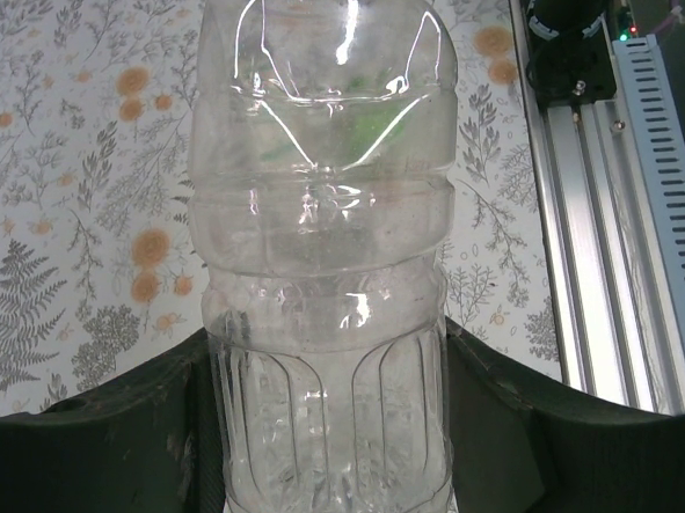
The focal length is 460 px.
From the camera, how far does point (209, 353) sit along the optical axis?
0.11 metres

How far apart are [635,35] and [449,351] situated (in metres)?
0.49

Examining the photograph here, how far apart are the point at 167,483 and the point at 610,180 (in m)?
0.44

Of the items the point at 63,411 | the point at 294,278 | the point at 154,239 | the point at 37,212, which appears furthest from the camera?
the point at 37,212

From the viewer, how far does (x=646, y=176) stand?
0.41m

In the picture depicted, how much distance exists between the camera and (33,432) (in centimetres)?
4.8

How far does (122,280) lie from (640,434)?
1.531 ft

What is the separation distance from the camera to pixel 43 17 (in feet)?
1.90

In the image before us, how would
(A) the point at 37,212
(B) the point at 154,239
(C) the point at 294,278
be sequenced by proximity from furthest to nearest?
(A) the point at 37,212 > (B) the point at 154,239 > (C) the point at 294,278

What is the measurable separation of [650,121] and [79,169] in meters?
0.58

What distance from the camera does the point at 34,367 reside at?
422 millimetres

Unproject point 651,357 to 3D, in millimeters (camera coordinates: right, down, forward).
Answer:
(244, 80, 358)

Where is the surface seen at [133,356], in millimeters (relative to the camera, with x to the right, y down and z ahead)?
(-193, 92, 413)

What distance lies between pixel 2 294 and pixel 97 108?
22.9 cm

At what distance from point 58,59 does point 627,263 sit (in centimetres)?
66.3

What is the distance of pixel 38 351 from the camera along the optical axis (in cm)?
42.7

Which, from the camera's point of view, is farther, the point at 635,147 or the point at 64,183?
the point at 64,183

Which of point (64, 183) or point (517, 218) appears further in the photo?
point (64, 183)

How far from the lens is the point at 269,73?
0.10 metres

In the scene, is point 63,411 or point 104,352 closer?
point 63,411

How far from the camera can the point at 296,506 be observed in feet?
0.31

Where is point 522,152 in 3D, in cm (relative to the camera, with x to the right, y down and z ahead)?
(16.9, -9.8, 43.0)

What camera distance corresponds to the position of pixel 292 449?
0.307ft
